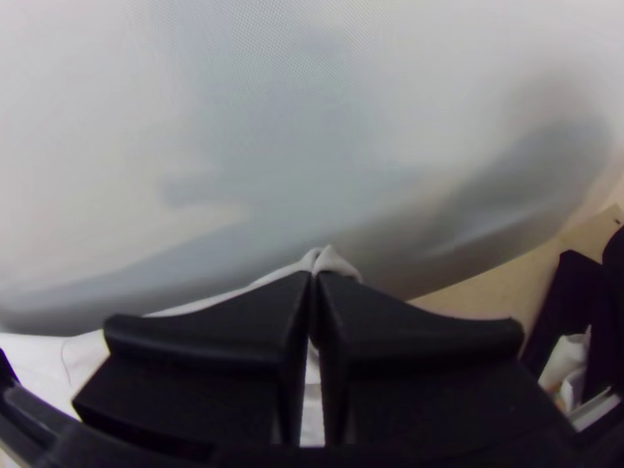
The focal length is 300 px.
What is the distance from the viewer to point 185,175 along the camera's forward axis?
158 millimetres

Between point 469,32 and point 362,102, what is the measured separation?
77mm

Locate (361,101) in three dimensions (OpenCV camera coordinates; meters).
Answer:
(0.027, -0.070, 0.146)

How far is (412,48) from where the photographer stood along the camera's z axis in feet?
0.408

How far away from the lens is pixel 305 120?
0.148 m

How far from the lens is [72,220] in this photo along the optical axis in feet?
0.526

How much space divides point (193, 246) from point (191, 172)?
0.066 meters

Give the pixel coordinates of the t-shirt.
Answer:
[325, 259]

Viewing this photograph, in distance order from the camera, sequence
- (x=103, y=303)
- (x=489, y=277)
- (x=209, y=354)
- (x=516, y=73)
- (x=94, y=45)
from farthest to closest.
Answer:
(x=103, y=303) → (x=489, y=277) → (x=516, y=73) → (x=94, y=45) → (x=209, y=354)

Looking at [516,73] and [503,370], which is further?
[516,73]

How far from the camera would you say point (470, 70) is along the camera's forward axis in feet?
0.456

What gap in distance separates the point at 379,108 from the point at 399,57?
3.2cm

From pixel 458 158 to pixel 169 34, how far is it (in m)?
0.197

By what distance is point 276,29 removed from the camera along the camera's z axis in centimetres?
10.7

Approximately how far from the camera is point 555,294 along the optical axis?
17.0 centimetres

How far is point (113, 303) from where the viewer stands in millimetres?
244

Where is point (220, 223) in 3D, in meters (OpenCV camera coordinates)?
(-0.061, -0.006, 0.192)

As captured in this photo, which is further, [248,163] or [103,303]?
[103,303]
